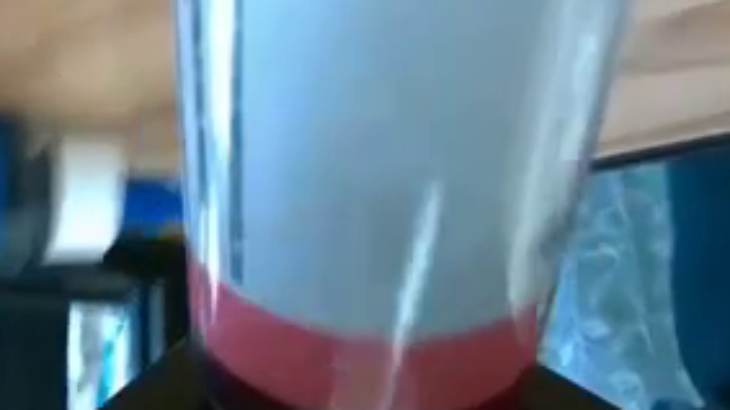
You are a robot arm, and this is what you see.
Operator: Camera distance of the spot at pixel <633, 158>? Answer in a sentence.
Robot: Relative to the camera, the spot at pixel <633, 158> sits at a depth of 27.3 centimeters.
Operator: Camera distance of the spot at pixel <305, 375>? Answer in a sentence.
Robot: Relative to the camera, the spot at pixel <305, 375> sits at a depth of 7.2 centimeters.
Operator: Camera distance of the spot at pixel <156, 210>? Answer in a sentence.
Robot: Relative to the camera, the spot at pixel <156, 210> sits at a depth of 19.9 centimeters.
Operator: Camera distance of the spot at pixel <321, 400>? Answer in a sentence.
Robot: Relative to the camera, the spot at pixel <321, 400> sits at a depth of 7.3 centimeters.
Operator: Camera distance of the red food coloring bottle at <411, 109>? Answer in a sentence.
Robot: Relative to the camera, the red food coloring bottle at <411, 109> sits at a depth of 5.7 centimeters.
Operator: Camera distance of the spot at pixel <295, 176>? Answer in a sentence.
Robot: Relative to the camera, the spot at pixel <295, 176> sits at a depth of 6.1 centimeters.
